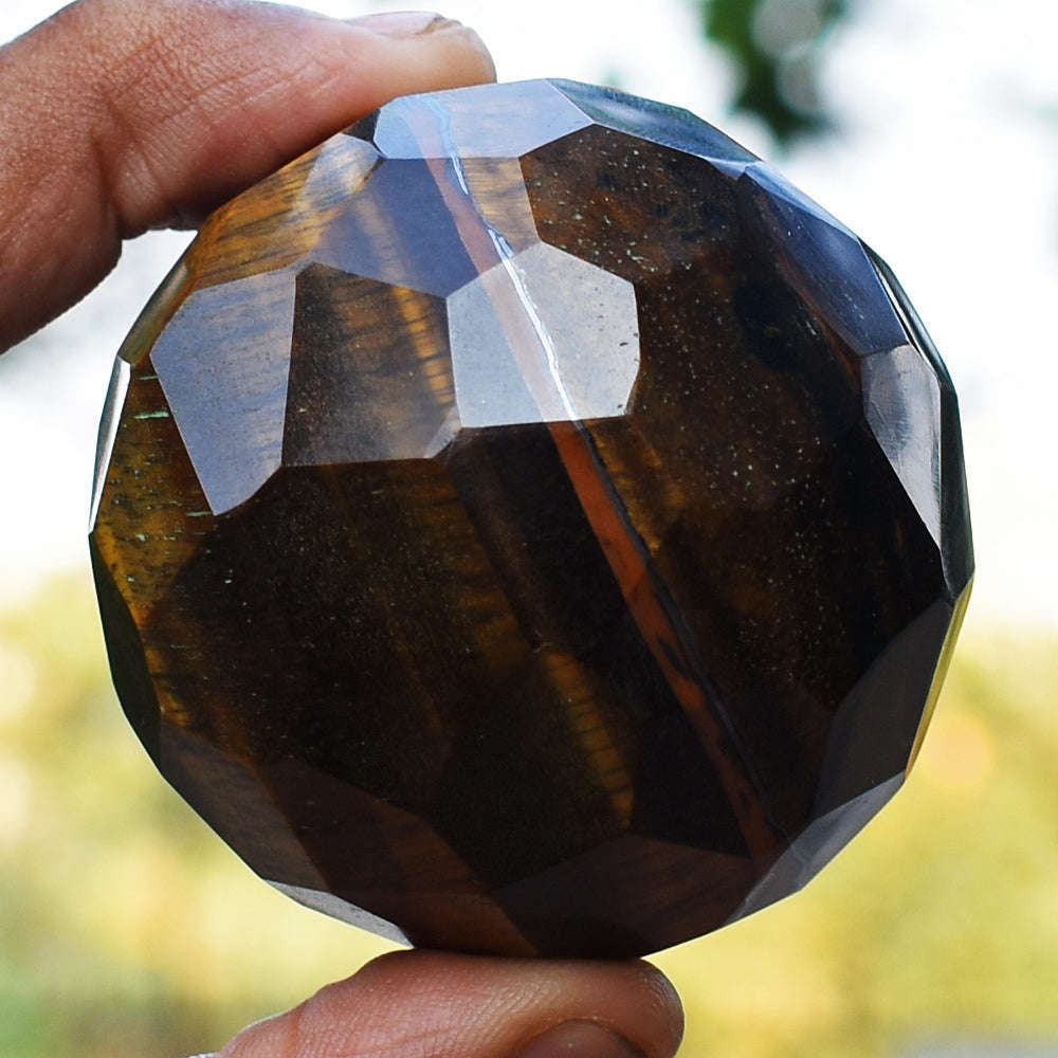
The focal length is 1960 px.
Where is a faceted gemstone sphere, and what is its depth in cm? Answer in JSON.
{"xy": [529, 526], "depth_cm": 12.8}
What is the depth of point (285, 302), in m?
0.133
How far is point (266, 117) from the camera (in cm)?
16.3
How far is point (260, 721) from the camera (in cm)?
13.5
